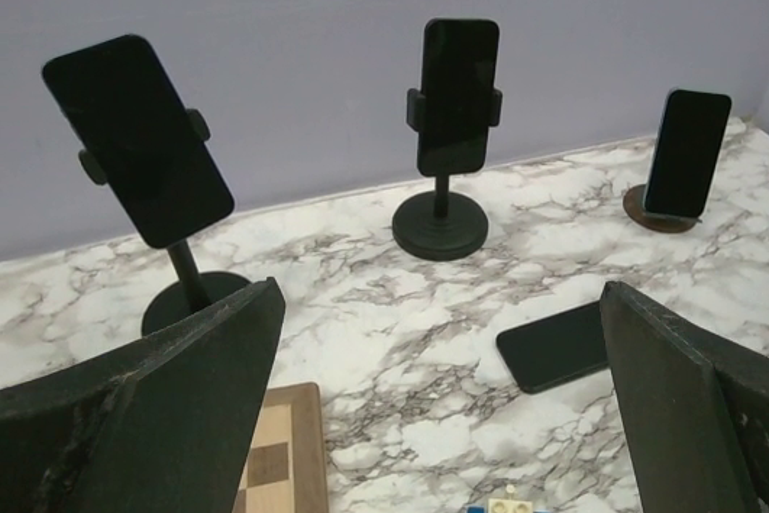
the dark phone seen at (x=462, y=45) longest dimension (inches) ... 5.7
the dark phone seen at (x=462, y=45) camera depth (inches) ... 19.6
